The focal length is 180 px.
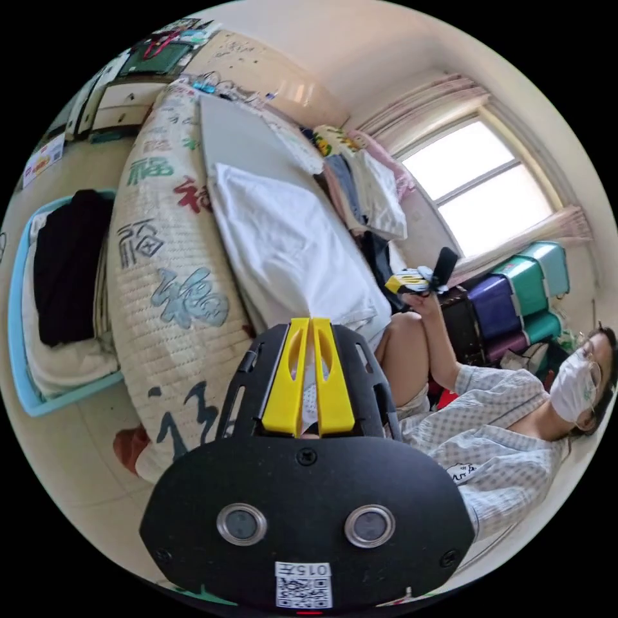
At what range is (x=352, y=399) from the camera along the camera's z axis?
0.069 metres

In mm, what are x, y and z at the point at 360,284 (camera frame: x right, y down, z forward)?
(151, -96, 548)

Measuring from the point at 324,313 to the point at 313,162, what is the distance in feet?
4.005

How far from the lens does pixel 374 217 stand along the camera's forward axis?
75.0 cm

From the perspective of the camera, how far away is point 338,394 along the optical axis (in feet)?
0.232

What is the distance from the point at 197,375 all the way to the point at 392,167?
2.163 metres

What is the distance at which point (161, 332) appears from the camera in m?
0.173

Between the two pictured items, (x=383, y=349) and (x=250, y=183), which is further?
(x=383, y=349)

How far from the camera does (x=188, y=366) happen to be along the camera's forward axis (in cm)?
17.9

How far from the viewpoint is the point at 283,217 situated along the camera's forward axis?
14.40 inches

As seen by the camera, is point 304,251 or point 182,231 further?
point 304,251

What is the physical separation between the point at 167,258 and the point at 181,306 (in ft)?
0.270

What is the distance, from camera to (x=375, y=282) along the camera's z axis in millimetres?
767

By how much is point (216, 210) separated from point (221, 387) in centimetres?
29.9

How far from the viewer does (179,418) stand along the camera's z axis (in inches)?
5.96

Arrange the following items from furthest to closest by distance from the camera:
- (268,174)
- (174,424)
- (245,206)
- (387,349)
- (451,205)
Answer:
(451,205)
(387,349)
(268,174)
(245,206)
(174,424)

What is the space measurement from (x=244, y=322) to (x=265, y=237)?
0.171 metres

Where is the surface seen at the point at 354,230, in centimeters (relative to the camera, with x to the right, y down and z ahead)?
(19.3, -38.9, 75.9)

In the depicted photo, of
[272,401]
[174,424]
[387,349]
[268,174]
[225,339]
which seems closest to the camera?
[272,401]

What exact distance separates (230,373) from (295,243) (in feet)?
0.929

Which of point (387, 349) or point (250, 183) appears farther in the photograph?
point (387, 349)

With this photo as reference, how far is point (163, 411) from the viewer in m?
0.146

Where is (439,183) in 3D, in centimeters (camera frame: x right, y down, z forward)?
(171.7, -177.9, 166.3)
